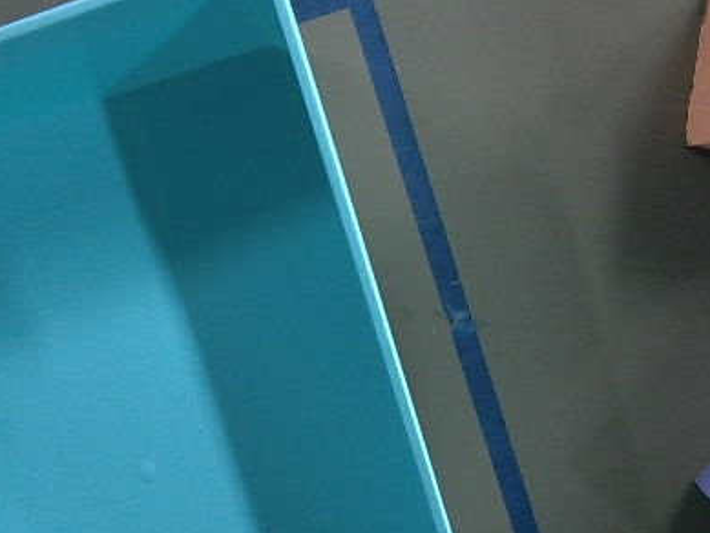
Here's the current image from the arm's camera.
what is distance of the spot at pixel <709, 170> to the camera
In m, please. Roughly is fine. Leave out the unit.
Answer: 0.33
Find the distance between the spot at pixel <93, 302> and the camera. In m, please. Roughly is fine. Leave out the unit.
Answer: 0.35
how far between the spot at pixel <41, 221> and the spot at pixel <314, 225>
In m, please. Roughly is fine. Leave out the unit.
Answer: 0.11
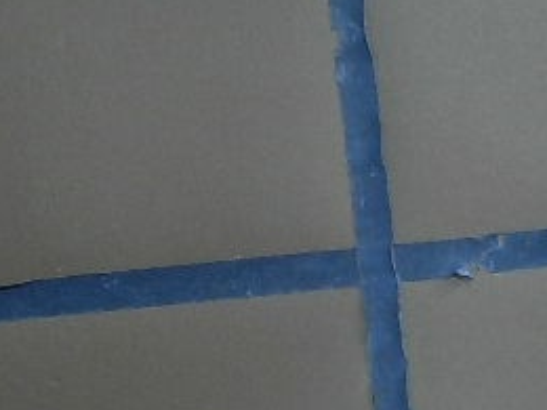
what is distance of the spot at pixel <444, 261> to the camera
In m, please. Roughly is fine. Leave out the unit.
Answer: 0.25
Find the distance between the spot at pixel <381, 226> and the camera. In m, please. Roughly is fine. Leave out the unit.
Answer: 0.25
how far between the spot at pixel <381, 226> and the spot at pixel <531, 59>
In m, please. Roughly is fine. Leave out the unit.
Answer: 0.06
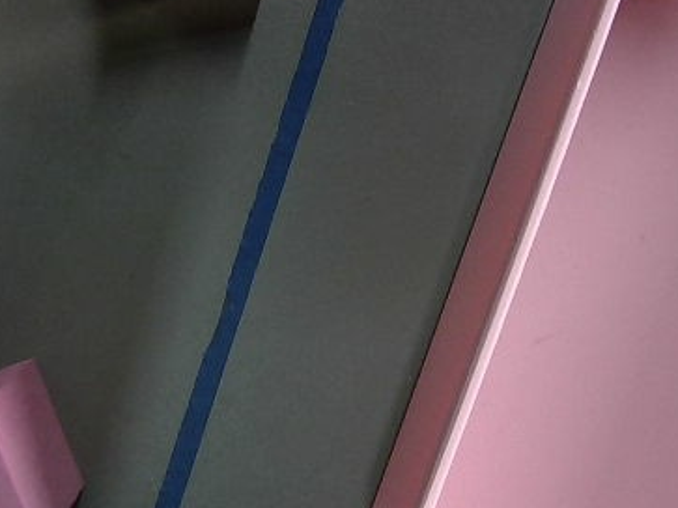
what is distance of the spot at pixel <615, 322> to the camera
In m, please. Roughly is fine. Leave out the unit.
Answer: 0.37
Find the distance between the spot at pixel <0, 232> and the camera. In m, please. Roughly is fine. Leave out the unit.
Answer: 0.36
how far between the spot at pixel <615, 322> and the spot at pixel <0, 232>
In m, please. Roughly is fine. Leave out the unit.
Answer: 0.26
